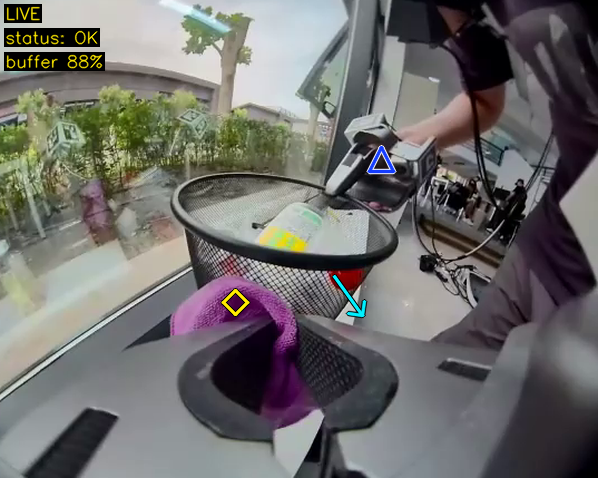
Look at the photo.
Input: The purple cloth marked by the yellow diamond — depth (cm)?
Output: 10
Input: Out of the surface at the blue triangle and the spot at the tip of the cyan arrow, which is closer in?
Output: surface at the blue triangle
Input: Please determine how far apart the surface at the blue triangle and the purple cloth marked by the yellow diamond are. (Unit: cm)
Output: 28
